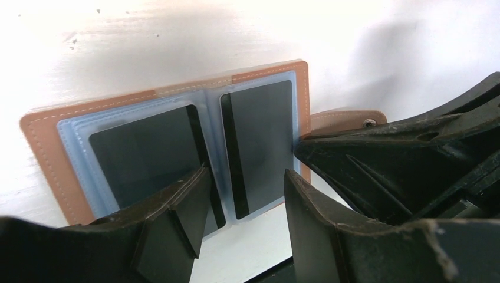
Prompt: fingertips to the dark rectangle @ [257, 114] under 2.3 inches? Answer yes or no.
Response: Yes

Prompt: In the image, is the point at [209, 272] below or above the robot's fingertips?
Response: Below

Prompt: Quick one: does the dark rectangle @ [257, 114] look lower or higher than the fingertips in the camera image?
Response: Higher

